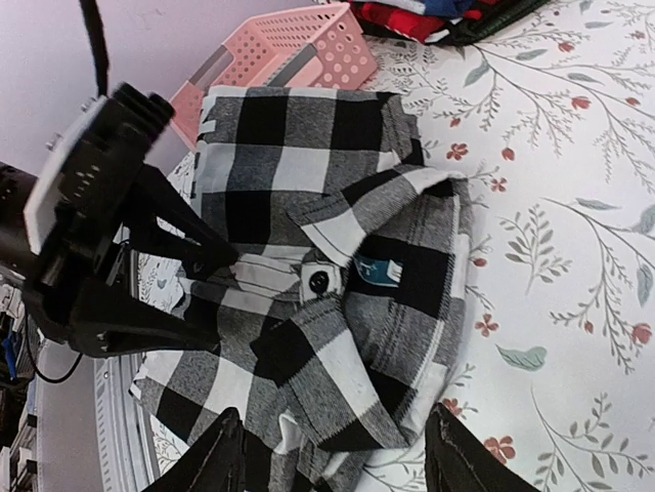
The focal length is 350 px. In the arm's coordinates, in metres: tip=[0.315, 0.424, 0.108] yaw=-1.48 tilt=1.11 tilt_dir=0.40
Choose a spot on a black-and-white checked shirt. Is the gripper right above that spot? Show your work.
Black-and-white checked shirt: at (335, 313)
Going straight down, the gripper lands at: (435, 426)
Error right in the picture ≈ -0.031 m
Error up in the picture ≈ 0.060 m
Picture right, in the arm's axes = (cos(yaw), sin(yaw)) = (cos(-1.48), sin(-1.48)) = (0.091, -0.996)
Picture up, in the arm's axes = (-sin(yaw), cos(yaw)) = (0.996, 0.091)
Move = error right · picture right + error up · picture up = -0.031 · (0.091, -0.996) + 0.060 · (0.996, 0.091) = (0.057, 0.036) m
Target = tip + move = (0.315, 0.424) + (0.057, 0.036) = (0.372, 0.460) m
Length of the move = √(0.057² + 0.036²) = 0.067 m
Lined up (within 0.02 m)? 0.067 ≥ 0.02, so no
